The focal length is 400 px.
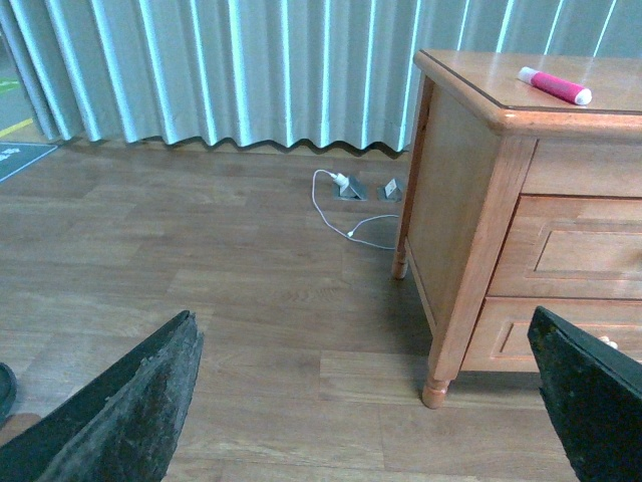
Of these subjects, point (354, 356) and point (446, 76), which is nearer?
point (446, 76)

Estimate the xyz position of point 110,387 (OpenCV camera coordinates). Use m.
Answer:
(-0.037, 0.025, 0.071)

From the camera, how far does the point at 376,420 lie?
0.683 metres

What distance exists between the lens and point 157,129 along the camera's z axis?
171.4 centimetres

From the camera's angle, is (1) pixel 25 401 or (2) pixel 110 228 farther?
(2) pixel 110 228

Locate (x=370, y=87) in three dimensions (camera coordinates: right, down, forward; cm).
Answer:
(19.9, -63.2, 158.9)

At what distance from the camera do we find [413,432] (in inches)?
26.22

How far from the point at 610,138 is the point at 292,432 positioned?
0.600m

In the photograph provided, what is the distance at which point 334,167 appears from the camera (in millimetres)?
1640

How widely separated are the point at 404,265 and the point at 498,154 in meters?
0.600

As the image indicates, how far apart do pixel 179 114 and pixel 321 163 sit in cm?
63.2

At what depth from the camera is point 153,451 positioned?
8.2 cm

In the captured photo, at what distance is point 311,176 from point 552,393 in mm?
1498

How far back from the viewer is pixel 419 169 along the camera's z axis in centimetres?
81.0

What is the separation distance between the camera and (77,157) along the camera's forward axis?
168.5cm

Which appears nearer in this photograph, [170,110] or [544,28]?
[544,28]

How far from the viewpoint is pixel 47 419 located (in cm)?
6.5
